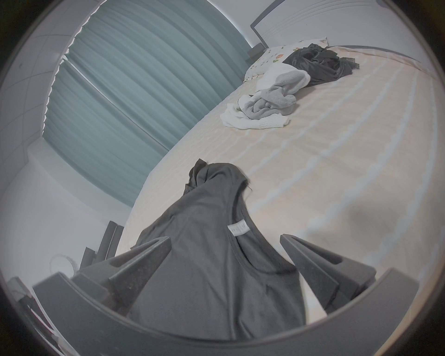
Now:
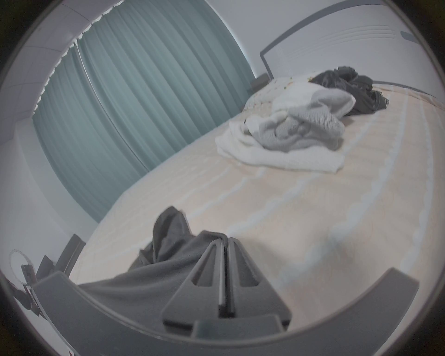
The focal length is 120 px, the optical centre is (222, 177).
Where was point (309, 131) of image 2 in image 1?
[271, 105]
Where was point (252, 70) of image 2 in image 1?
[247, 41]
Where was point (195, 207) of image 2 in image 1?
[213, 158]
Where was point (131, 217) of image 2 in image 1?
[168, 181]
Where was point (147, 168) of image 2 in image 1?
[167, 148]
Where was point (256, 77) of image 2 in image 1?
[252, 47]
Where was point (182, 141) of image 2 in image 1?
[194, 119]
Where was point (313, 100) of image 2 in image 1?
[273, 84]
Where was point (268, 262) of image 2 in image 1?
[245, 168]
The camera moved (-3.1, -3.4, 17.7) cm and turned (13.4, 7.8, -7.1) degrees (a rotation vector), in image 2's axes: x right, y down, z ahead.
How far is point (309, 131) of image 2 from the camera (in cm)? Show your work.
Same point in image 1: (271, 105)
Lens distortion: too large to triangulate
Depth by eye ~ 16.2 cm
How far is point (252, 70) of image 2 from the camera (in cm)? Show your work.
Same point in image 1: (247, 41)
Lens distortion: too large to triangulate
Depth by eye ~ 115.2 cm
